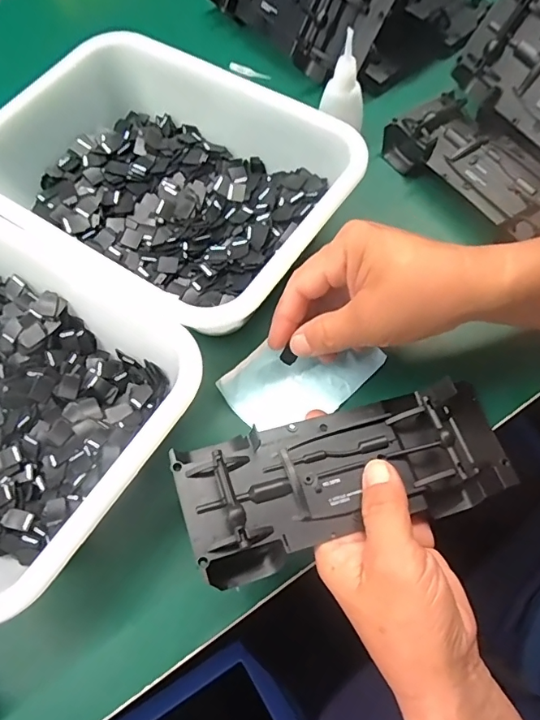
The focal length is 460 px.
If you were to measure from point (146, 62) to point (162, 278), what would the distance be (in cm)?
17.2

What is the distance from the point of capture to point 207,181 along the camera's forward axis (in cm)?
38.7

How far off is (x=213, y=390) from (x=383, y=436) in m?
0.114

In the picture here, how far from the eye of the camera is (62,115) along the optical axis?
39.0 cm

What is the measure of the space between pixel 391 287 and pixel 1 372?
0.804 feet

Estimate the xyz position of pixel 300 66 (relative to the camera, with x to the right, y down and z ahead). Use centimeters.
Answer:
(2.7, -26.2, 46.0)

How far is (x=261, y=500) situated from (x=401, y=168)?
1.007ft

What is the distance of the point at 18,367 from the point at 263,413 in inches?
6.34

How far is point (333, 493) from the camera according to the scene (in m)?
0.243

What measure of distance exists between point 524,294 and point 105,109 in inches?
14.08

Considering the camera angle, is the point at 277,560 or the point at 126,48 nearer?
the point at 277,560

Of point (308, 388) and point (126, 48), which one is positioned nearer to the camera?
point (308, 388)

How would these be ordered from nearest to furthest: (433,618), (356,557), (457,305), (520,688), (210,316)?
(433,618)
(356,557)
(457,305)
(210,316)
(520,688)

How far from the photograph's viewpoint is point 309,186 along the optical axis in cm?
35.6

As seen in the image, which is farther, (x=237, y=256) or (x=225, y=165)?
(x=225, y=165)

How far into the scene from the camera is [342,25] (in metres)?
0.420

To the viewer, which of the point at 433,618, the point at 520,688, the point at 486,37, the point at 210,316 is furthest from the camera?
the point at 486,37

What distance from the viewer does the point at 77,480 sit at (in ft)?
0.835

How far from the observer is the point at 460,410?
0.945 ft

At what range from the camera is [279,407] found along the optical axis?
1.007 ft

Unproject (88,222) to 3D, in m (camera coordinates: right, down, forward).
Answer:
(-0.137, -0.101, 0.364)

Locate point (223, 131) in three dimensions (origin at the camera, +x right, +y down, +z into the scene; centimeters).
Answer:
(-3.6, -17.6, 39.0)

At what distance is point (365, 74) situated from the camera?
1.465 feet
